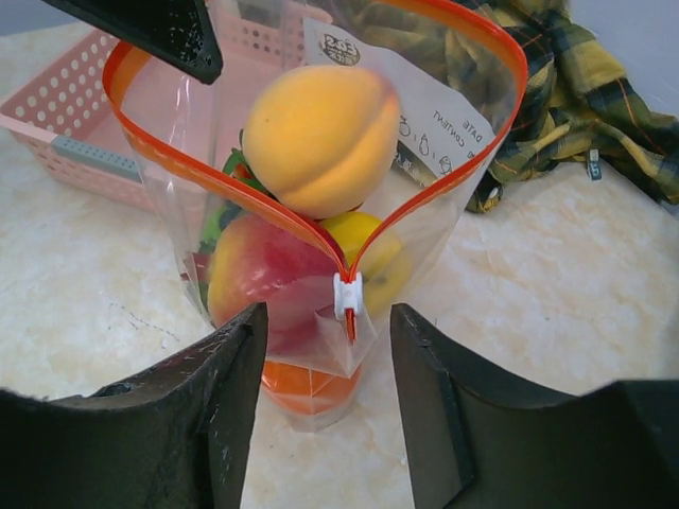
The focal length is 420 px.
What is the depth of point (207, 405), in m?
0.077
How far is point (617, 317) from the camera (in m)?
0.399
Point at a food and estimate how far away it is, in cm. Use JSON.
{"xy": [321, 129], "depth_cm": 19.5}
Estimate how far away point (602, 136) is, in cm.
47.2
